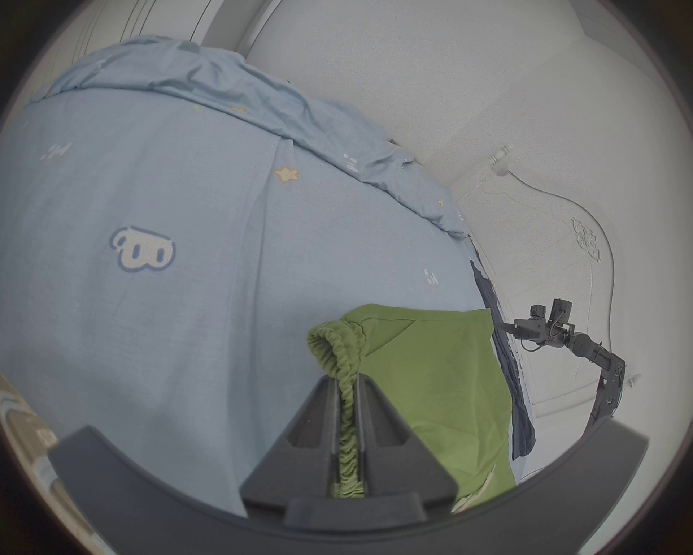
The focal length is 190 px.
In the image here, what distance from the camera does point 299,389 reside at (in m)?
0.119

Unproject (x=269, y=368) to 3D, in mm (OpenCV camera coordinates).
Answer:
(-52, 61, 114)

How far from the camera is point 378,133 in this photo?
468 millimetres

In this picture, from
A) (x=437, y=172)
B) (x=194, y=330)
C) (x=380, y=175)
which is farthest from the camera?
(x=437, y=172)

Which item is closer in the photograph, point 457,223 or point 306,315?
point 306,315

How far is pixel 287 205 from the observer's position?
0.200m

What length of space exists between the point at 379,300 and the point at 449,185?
132.7 centimetres

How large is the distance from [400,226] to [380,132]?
356mm

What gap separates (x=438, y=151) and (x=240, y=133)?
1666 millimetres

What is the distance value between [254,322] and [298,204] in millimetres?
148

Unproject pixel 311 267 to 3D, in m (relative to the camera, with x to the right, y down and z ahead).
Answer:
(-0.033, -0.010, 0.179)

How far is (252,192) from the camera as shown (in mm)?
175

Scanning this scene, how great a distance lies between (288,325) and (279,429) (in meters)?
0.074

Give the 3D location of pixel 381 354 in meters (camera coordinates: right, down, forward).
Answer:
(0.034, 0.074, 0.173)

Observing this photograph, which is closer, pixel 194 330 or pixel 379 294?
pixel 194 330

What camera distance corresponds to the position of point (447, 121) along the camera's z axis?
1.078 meters

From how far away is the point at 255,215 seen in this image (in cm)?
16.5

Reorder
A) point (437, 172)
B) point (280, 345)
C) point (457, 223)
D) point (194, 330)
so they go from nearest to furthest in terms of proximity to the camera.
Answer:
1. point (194, 330)
2. point (280, 345)
3. point (457, 223)
4. point (437, 172)

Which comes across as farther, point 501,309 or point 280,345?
point 501,309

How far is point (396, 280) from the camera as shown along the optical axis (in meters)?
0.260

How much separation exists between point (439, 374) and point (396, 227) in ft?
0.873

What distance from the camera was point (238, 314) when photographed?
11.8 centimetres

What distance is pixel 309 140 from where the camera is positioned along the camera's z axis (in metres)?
0.291
